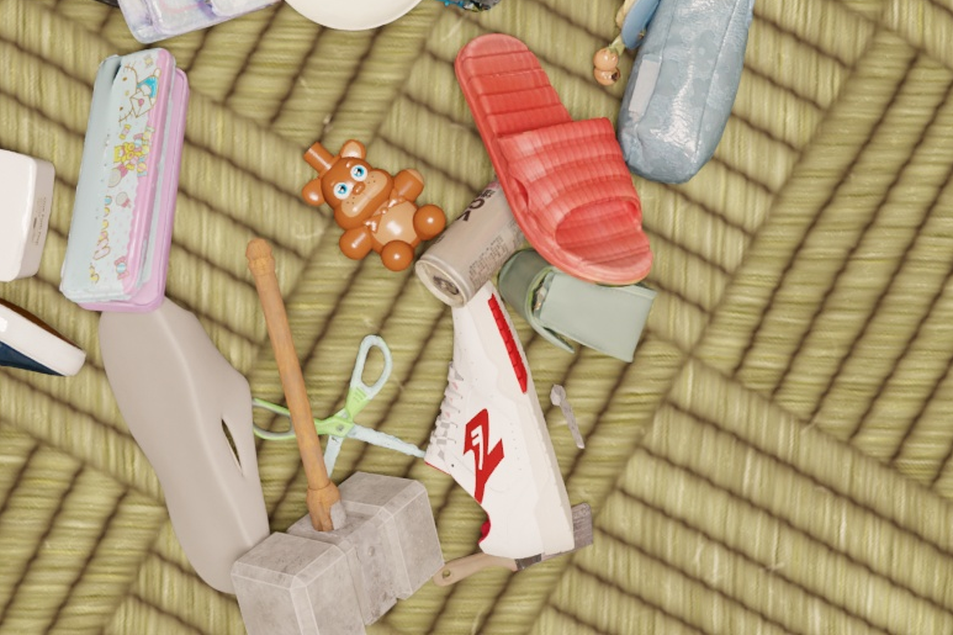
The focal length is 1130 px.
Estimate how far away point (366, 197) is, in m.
0.915
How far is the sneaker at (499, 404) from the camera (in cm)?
95.4
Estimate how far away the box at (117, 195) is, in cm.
90.7
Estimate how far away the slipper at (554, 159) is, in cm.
89.5
